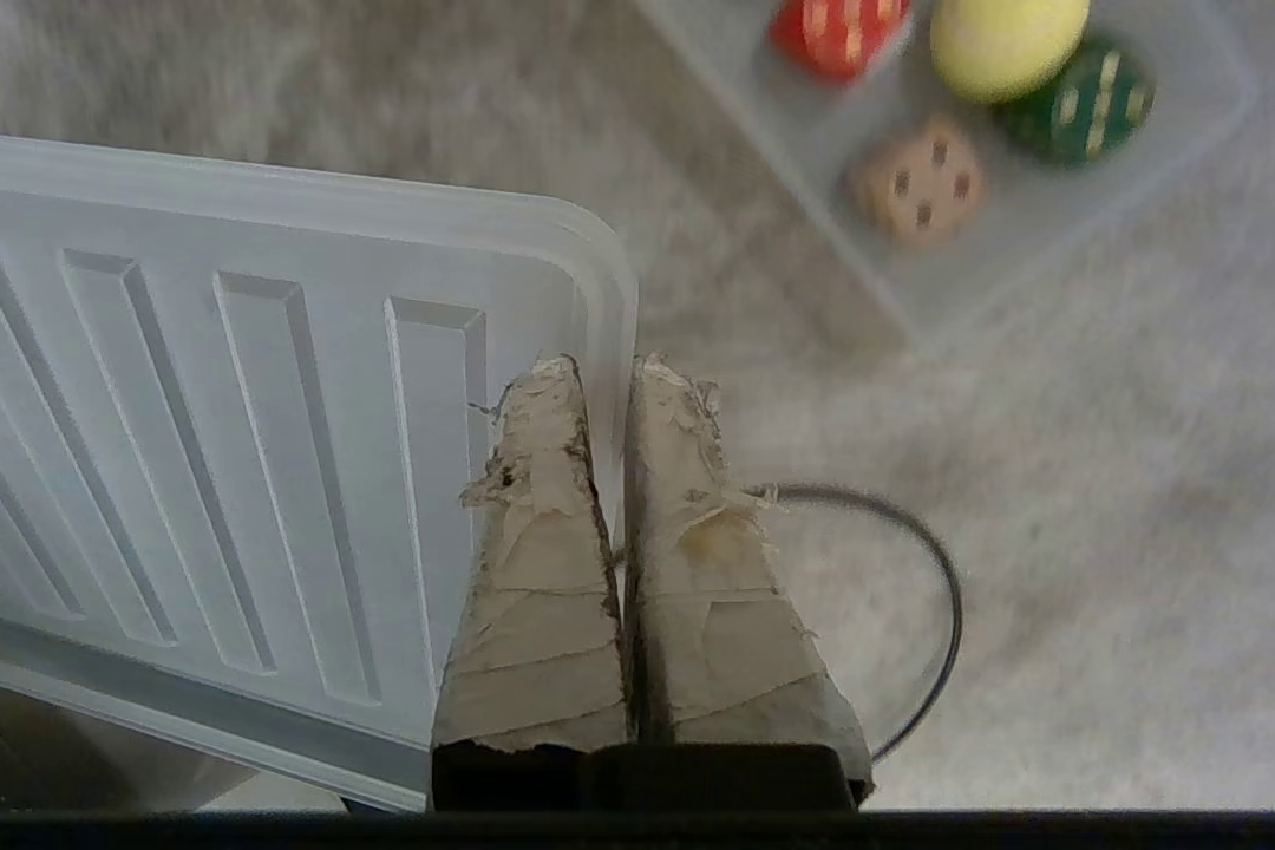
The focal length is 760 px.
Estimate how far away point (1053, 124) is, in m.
0.357
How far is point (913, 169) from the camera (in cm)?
36.4
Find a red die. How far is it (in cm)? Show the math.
Location: (850, 39)
Edge pixels: (771, 40), (891, 40)
Apparent size = 891 - 771 = 120 px
Actual size: about 5.6 cm
Distance = focal length * actual size / apparent size = 760 * 5.6 / 120 = 35.5 cm
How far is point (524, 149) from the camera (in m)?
0.416
